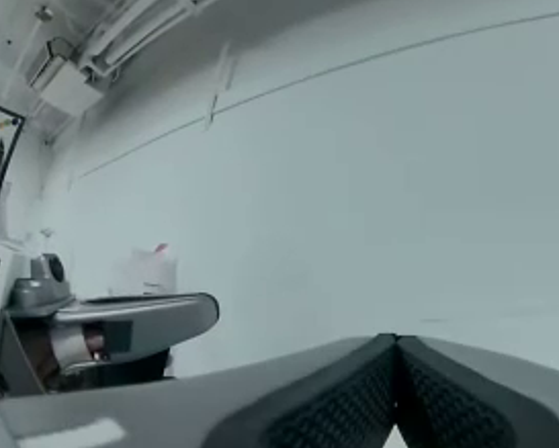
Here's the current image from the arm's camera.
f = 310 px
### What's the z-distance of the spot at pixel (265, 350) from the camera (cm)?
115.6 centimeters.

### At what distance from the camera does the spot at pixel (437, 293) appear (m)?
0.813 meters.

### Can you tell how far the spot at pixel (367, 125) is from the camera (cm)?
109.2 centimeters.

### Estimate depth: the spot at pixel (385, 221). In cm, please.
96.4 centimeters.

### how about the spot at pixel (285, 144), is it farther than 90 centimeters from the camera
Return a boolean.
True

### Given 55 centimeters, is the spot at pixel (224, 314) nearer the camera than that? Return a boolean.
False

